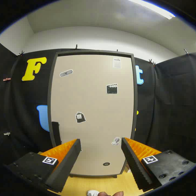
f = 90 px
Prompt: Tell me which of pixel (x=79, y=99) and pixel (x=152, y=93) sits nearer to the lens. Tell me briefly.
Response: Pixel (x=79, y=99) is closest.

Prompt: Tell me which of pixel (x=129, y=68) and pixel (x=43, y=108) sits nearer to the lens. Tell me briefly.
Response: Pixel (x=129, y=68) is closest.

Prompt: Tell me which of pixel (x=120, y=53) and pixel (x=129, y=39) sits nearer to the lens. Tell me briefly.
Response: Pixel (x=120, y=53) is closest.

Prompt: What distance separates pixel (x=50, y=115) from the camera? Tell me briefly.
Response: Roughly 335mm from the viewpoint.

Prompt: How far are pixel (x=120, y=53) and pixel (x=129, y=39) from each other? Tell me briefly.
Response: Estimated: 1130mm.

